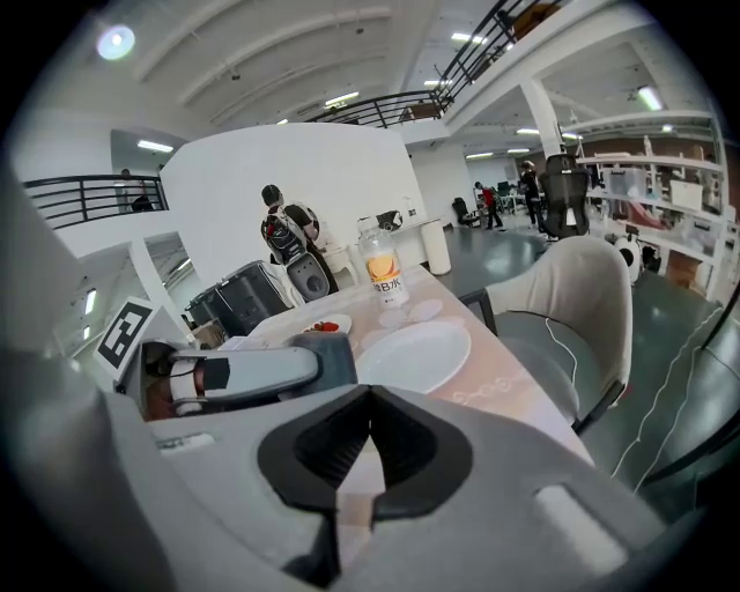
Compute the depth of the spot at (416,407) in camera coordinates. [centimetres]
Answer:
7.3
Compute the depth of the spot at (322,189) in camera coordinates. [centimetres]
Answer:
201.9
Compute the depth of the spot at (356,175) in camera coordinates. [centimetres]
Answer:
200.1
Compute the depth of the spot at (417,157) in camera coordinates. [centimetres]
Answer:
388.4
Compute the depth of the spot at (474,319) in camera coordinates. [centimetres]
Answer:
25.4
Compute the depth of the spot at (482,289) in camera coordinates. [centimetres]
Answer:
54.5
